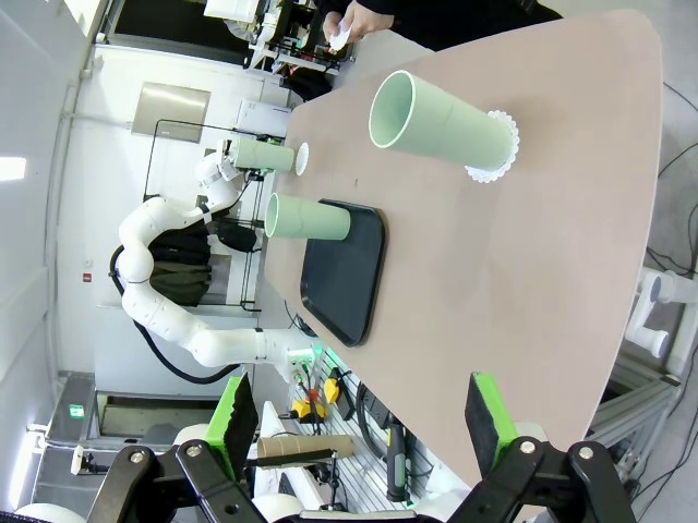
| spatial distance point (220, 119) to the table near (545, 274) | 4.44 meters |
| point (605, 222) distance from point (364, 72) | 2.73 meters |
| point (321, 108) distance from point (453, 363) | 0.80 meters |
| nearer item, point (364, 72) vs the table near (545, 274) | the table near (545, 274) |
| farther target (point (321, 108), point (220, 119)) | point (220, 119) |
